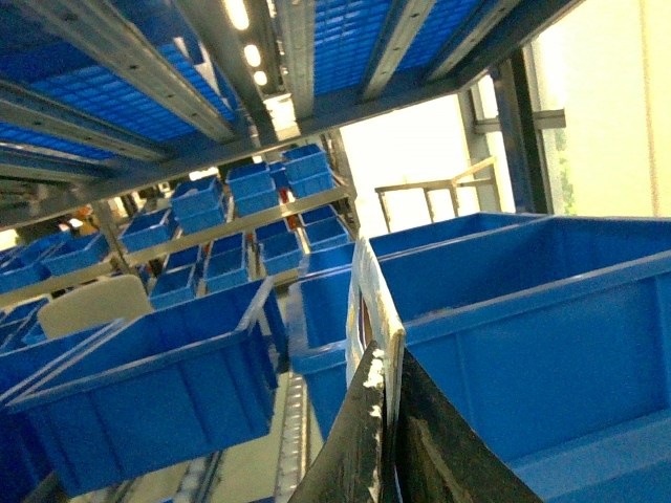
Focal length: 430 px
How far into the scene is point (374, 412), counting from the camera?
Roughly 7.4 centimeters.
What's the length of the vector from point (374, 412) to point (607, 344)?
Roughly 39.1 centimeters.
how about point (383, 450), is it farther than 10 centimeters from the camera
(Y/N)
N.
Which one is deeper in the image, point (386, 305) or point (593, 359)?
Point (593, 359).
